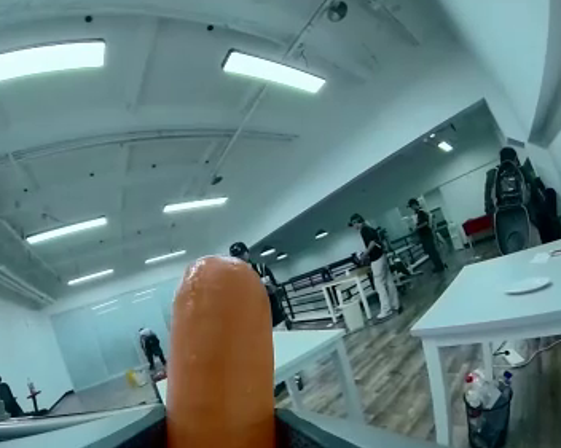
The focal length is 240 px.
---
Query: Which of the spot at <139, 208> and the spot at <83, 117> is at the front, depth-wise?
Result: spot at <83, 117>
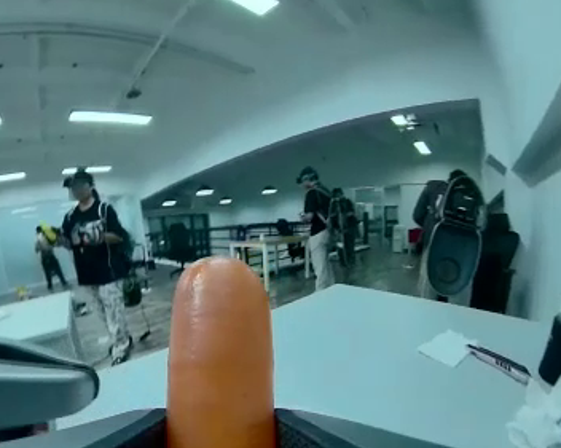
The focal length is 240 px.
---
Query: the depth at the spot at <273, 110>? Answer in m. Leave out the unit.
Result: 3.33
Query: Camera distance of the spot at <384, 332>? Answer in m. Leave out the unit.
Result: 0.52
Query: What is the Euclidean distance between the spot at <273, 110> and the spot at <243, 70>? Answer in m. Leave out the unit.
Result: 0.80
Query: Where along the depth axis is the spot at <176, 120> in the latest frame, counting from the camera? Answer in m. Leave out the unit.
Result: 4.70
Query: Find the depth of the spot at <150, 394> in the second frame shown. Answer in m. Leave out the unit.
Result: 0.27
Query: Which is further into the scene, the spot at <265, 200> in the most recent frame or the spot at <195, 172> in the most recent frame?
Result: spot at <265, 200> in the most recent frame
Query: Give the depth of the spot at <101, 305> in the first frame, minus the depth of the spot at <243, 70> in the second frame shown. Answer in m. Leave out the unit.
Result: 0.71
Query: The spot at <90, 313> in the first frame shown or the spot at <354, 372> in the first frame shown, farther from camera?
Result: spot at <90, 313> in the first frame shown
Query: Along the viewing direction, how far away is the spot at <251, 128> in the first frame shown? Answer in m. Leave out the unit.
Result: 3.65
